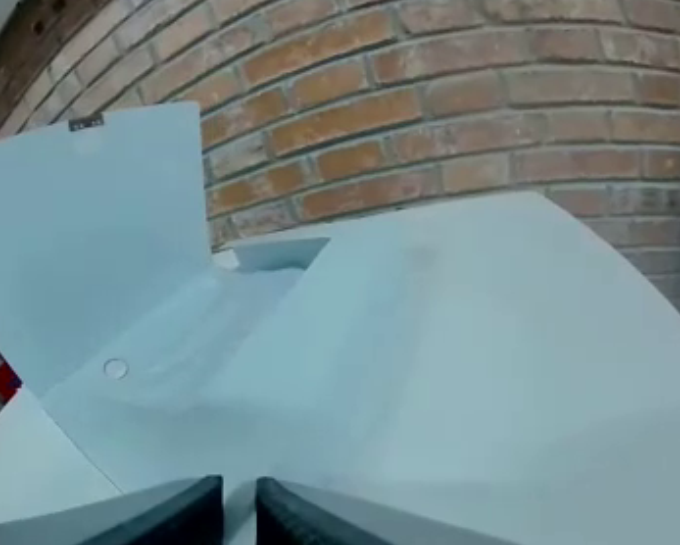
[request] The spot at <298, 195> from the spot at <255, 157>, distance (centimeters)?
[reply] approx. 9.6 cm
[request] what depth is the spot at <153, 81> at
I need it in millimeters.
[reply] approx. 425 mm
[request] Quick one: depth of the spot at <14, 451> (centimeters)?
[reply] approx. 17.1 cm
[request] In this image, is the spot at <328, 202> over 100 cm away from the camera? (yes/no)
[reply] no
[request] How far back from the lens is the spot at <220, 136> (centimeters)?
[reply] approx. 47.2 cm
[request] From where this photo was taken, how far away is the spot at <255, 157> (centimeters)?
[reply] approx. 48.8 cm
